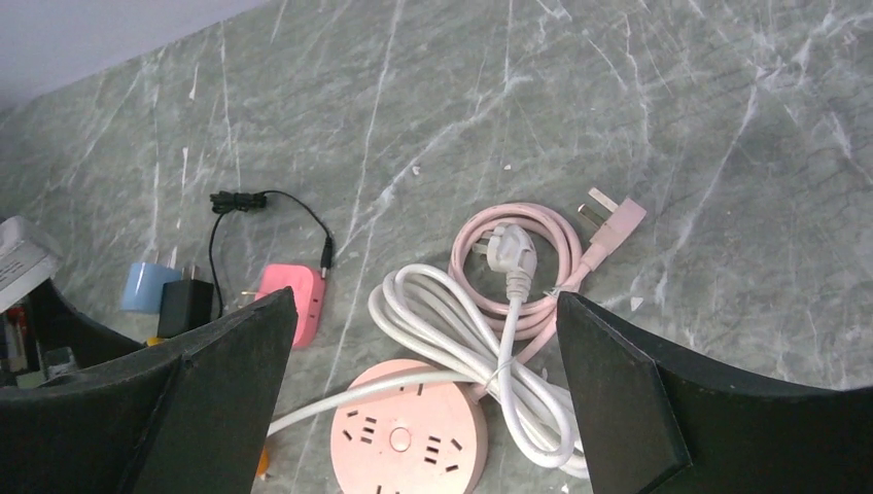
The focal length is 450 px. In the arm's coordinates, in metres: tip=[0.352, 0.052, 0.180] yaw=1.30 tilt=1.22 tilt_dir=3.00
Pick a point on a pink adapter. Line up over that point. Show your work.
Pink adapter: at (310, 278)
Spot straight below the gripper: (513, 343)
Error right in the picture ≈ -0.164 m
Error up in the picture ≈ 0.059 m
Picture right, in the arm's axes = (cos(yaw), sin(yaw)) = (cos(1.30), sin(1.30)) = (0.267, 0.964)
Picture up, in the arm's axes = (-sin(yaw), cos(yaw)) = (-0.964, 0.267)
Move = error right * picture right + error up * picture up = -0.164 * (0.267, 0.964) + 0.059 * (-0.964, 0.267) = (-0.101, -0.142) m
New position = tip + move = (0.352, 0.052) + (-0.101, -0.142) = (0.251, -0.090) m
Length of the move = sqrt((-0.101)^2 + (-0.142)^2) = 0.174 m
Lined up before the move (within 0.02 m)? 0.174 >= 0.02, so no
